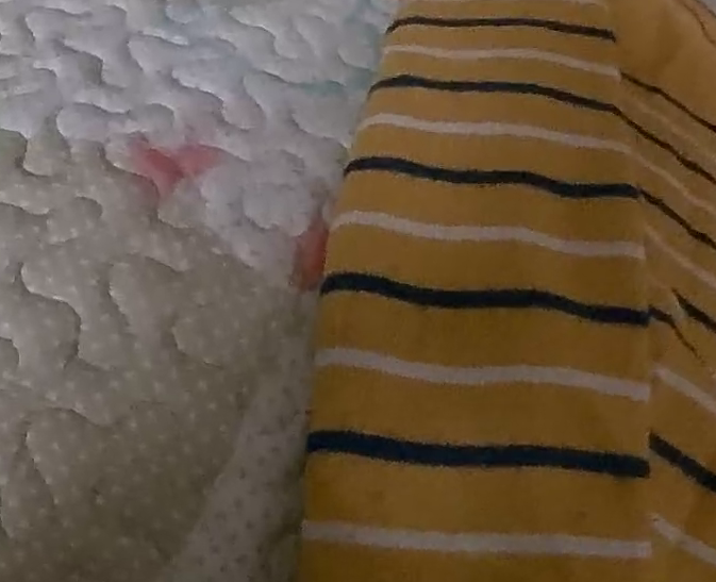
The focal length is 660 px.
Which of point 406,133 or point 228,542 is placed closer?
point 228,542

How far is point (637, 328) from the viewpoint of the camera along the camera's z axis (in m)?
0.165

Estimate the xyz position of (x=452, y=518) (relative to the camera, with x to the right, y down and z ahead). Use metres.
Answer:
(0.022, 0.052, 0.142)

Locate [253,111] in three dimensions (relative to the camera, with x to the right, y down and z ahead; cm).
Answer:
(-3.5, -6.3, 21.7)

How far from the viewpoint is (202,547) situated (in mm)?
146

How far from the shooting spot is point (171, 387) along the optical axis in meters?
0.160

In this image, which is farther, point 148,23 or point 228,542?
point 148,23

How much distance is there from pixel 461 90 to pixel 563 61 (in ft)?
0.139

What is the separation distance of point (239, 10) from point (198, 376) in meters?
0.159

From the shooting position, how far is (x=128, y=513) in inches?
5.67

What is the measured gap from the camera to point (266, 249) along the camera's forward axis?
189mm

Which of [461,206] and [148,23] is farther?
[148,23]

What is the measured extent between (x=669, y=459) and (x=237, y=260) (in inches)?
5.46

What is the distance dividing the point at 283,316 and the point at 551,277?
0.241 feet

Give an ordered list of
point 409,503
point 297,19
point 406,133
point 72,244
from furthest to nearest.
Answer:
point 297,19 → point 406,133 → point 72,244 → point 409,503

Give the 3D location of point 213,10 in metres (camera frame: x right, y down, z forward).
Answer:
(-0.055, -0.115, 0.241)

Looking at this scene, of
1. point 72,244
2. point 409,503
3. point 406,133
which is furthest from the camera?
point 406,133

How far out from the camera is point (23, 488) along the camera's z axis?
139 mm

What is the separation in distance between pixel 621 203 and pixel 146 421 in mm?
147

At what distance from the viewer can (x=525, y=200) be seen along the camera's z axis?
18.5cm

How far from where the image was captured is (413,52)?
0.735ft

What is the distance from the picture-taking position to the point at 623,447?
0.150 meters

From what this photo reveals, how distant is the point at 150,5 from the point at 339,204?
124 millimetres
